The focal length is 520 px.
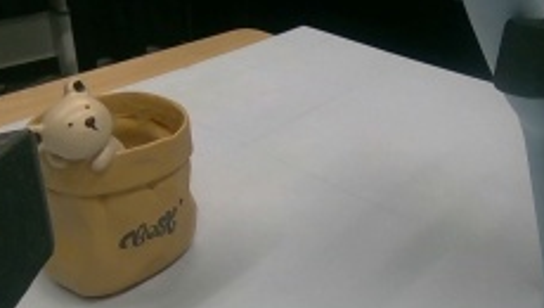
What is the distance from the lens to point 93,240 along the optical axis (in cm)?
23.1

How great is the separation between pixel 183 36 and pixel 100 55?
1.626 ft

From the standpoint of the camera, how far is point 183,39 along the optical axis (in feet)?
8.86

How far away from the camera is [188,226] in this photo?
0.896ft

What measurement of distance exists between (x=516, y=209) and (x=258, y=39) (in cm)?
42.1

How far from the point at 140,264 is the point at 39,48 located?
172.6 cm

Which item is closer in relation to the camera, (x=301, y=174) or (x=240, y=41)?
(x=301, y=174)

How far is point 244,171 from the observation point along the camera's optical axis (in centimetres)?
36.3

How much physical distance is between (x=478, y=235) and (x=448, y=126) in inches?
6.14

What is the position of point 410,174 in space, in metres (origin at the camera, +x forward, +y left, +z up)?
(0.375, -0.101, -0.015)

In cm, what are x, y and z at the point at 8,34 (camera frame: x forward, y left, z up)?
(167.8, 84.9, 38.3)

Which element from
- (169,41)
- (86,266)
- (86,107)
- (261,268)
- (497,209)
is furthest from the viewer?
(169,41)

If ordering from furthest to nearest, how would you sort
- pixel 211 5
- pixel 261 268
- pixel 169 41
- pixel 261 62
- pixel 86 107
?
pixel 169 41
pixel 211 5
pixel 261 62
pixel 261 268
pixel 86 107

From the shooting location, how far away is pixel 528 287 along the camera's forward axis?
27.4 centimetres

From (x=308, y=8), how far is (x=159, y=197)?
50.93 inches

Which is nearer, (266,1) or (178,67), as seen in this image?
(178,67)

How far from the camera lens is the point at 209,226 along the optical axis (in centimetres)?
30.7

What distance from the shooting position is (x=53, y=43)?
178.9cm

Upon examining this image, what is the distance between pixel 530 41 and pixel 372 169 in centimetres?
23.1

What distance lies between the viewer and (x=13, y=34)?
168.6 cm

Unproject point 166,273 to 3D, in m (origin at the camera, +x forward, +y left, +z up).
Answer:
(0.269, 0.055, -0.063)

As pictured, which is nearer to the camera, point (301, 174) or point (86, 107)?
point (86, 107)

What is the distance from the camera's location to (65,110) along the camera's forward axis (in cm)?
20.3
